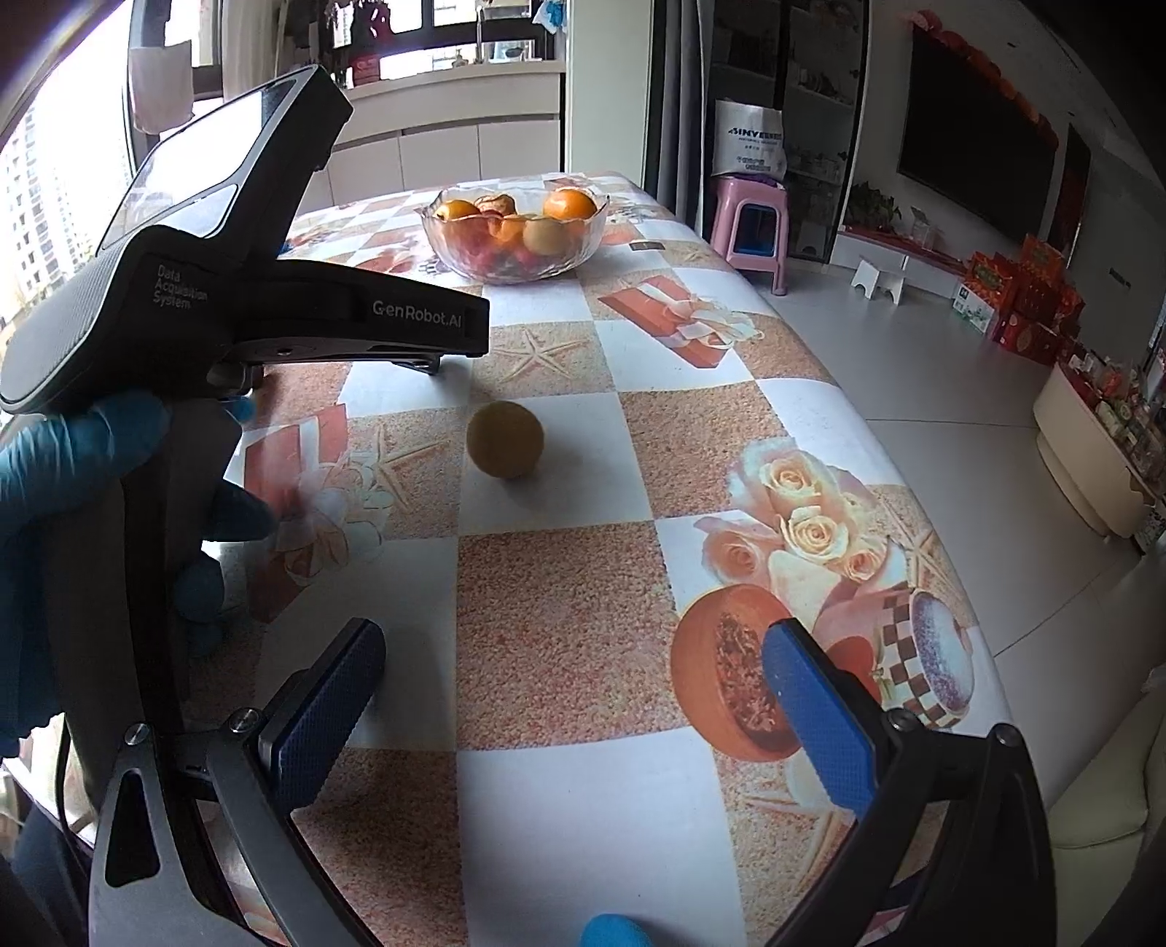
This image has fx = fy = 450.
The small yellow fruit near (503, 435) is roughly 2.6 cm across.
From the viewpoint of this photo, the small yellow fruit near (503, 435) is 14.4 cm away.
